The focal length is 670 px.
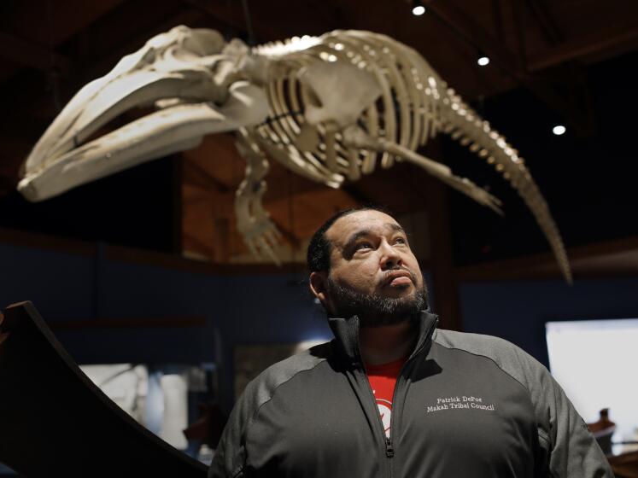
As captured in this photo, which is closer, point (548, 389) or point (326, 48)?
point (548, 389)

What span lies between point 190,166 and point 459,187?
242 inches

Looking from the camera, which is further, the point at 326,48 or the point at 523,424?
the point at 326,48

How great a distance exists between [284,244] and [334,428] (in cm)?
1036

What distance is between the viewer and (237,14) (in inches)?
277

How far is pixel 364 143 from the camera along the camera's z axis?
5110mm

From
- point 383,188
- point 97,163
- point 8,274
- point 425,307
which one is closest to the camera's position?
point 425,307

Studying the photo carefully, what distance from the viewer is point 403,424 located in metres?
1.50

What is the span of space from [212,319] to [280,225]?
3827 mm

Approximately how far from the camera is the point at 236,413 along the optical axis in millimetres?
1683

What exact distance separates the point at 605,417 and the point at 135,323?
14.8 feet

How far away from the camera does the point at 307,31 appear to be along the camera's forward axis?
772cm

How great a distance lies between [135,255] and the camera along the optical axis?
8.03 meters

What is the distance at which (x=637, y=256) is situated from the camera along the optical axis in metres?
7.74

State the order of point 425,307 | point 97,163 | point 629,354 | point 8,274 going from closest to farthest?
point 425,307 < point 97,163 < point 8,274 < point 629,354

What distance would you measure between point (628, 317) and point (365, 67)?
570 cm

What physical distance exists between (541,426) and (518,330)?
24.5ft

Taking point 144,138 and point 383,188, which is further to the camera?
point 383,188

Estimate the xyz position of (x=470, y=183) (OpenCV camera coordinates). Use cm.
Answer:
(127, -46, 563)

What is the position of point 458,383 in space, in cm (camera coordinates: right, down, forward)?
(33, 34, 158)

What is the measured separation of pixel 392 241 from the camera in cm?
185

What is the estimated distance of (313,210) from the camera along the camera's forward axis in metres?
11.6

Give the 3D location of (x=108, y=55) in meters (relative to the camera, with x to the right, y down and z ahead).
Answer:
(-2.17, -1.90, 6.89)
